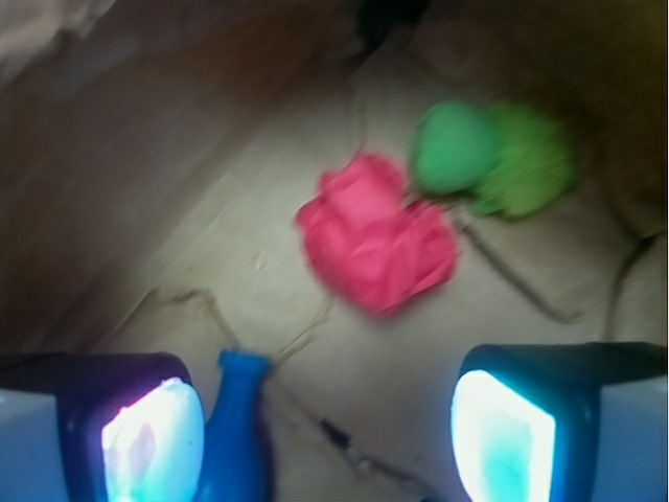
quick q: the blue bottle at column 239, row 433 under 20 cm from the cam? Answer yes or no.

Yes.

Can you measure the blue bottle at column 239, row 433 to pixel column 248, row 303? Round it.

Around 5 cm.

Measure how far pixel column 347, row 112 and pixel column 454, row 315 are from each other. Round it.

Roughly 10 cm.

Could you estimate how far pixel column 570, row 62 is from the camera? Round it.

Somewhere near 12 cm.

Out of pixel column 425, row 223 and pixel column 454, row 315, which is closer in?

Pixel column 425, row 223 is closer to the camera.

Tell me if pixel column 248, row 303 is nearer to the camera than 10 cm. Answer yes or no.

No.

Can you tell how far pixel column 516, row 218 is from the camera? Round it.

15 cm, roughly.

